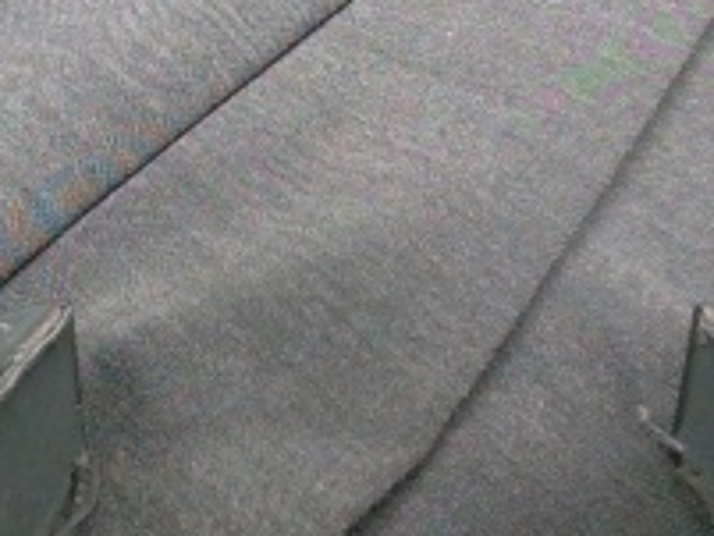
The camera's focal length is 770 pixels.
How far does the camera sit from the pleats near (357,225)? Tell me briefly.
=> That's 122 millimetres.
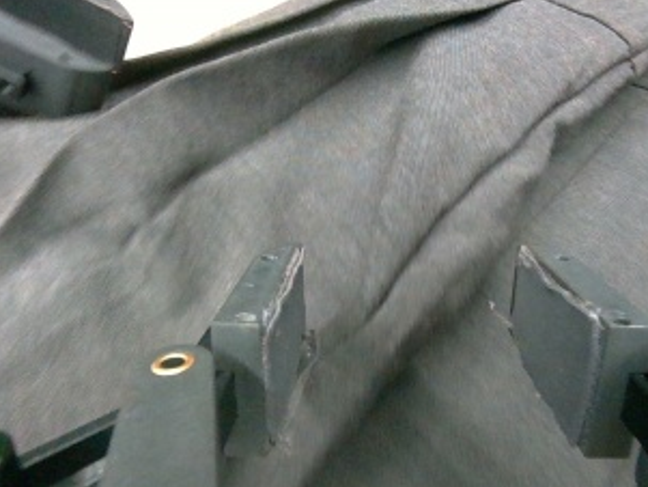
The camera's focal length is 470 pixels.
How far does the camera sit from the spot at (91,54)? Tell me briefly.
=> That's 191 millimetres.
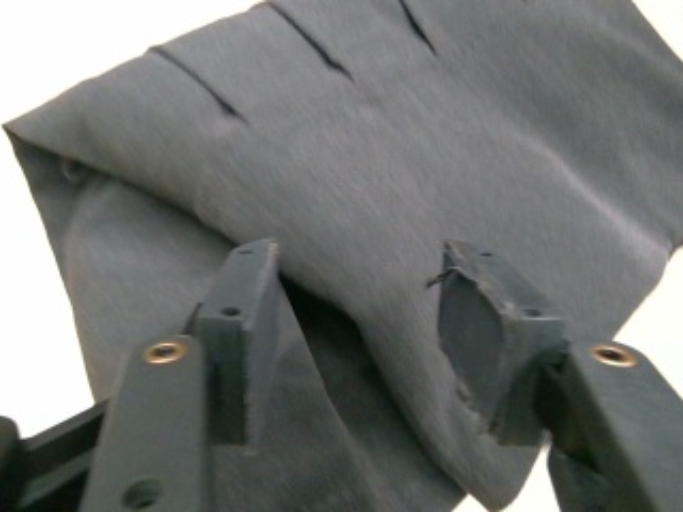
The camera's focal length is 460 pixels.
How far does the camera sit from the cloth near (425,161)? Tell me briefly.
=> That's 168 millimetres.
